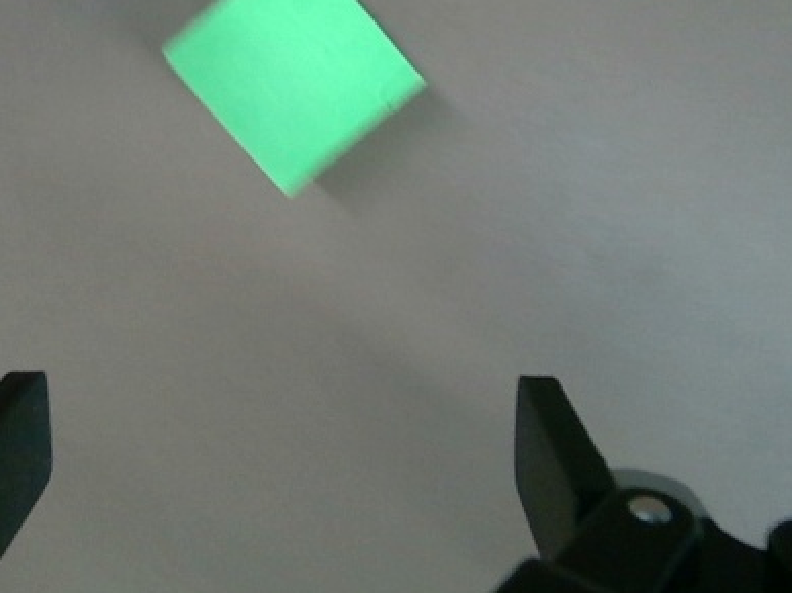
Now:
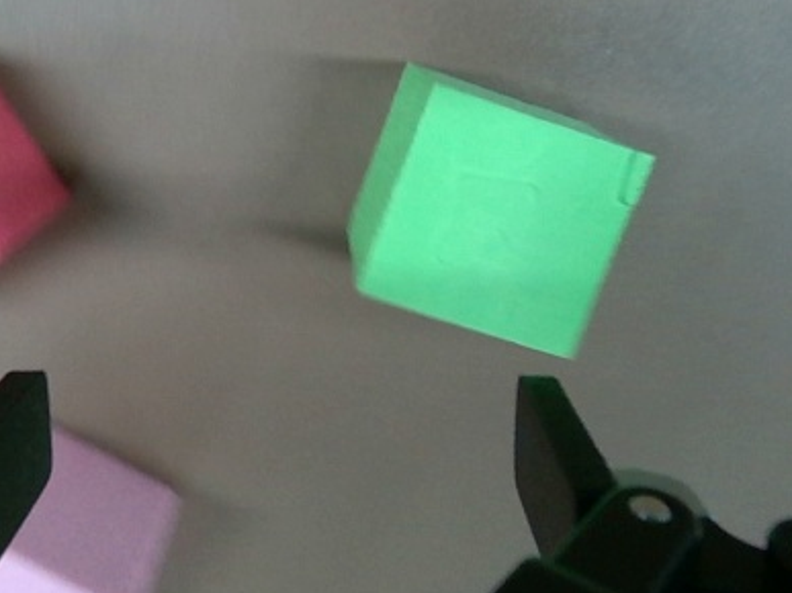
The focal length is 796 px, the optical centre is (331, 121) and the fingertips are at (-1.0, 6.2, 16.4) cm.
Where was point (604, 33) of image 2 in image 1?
[449, 7]
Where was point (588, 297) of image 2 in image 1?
[323, 153]
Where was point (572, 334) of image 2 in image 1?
[297, 173]
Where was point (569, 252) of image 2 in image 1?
[326, 112]
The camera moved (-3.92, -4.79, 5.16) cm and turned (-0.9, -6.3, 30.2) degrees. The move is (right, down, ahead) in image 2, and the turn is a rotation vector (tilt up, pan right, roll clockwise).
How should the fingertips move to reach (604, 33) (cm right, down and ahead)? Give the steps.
In image 1: (449, 7)
Lens distortion: small
With the camera's turn undone = (449, 7) rotated by (0.9, 6.3, -30.2) degrees = (458, -75)
Shift in x = 458 - 604 = -146 px
Pixels from centre = 458 - 331 = 127 px
Depth = (focal length * move right - pixels from centre * move ahead) / shift = (796 * (-3.92) - 127 * 5.16) / (-146) = (-3120.32 - 655.32) / (-146) = -3775.64 / (-146) = 25.9 cm
Right of the camera = (x - centre x) * depth / focal length = (604 - 331) * 25.9 / 796 = 8.9 cm
Down from the camera = (y - centre y) * depth / focal length = (33 - 121) * 25.9 / 796 = -2.9 cm
Offset = (right, down, depth) - fingertips = (8.9, -2.9, 25.9) - (-1.0, 6.2, 16.4) = (9.9, -9.1, 9.5) cm
Between the fingers? no
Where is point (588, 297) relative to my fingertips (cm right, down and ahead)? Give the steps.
In image 1: (323, 153)
Lens distortion: small
With the camera's turn undone = (323, 153) rotated by (0.9, 6.3, -30.2) degrees = (421, 118)
Shift in y = 118 - 297 = -179 px
Pixels from centre = 118 - 121 = -3 px
Depth = (focal length * move down - pixels from centre * move ahead) / shift = (796 * (-4.79) - (-3) * 5.16) / (-179) = (-3812.84 - (-15.48)) / (-179) = -3797.36 / (-179) = 21.2 cm
Right of the camera = (x - centre x) * depth / focal length = (588 - 331) * 21.2 / 796 = 6.8 cm
Down from the camera = (y - centre y) * depth / focal length = (297 - 121) * 21.2 / 796 = 4.7 cm
Offset = (right, down, depth) - fingertips = (6.8, 4.7, 21.2) - (-1.0, 6.2, 16.4) = (7.8, -1.5, 4.8) cm
Between the fingers? no
